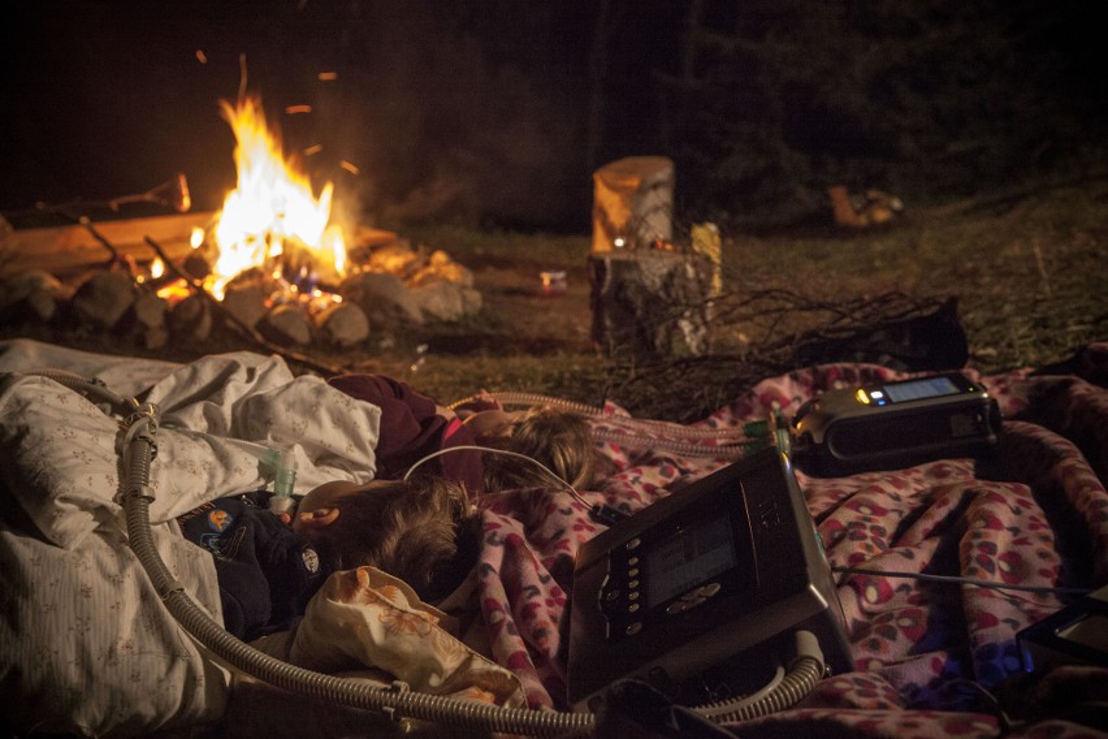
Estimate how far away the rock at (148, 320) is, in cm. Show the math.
Endpoints: (150, 292), (150, 349)
Actual size ~ 27.8 cm
Size in the image = 349 - 292 = 57 px
Focal length ~ 930 px
Depth = focal length * actual size / size in the image = 930 * 27.8 / 57 = 453.6 cm
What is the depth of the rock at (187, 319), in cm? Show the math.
Endpoints: (192, 296), (192, 343)
Actual size ~ 23.4 cm
Size in the image = 343 - 296 = 47 px
Depth = focal length * actual size / size in the image = 930 * 23.4 / 47 = 463.0 cm
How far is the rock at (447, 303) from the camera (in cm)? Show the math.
Endpoints: (415, 300), (482, 300)
Actual size ~ 36.8 cm
Size in the image = 482 - 415 = 67 px
Depth = focal length * actual size / size in the image = 930 * 36.8 / 67 = 510.8 cm
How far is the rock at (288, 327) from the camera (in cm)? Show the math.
Endpoints: (258, 327), (311, 327)
Actual size ~ 26.7 cm
Size in the image = 311 - 258 = 53 px
Depth = focal length * actual size / size in the image = 930 * 26.7 / 53 = 468.5 cm
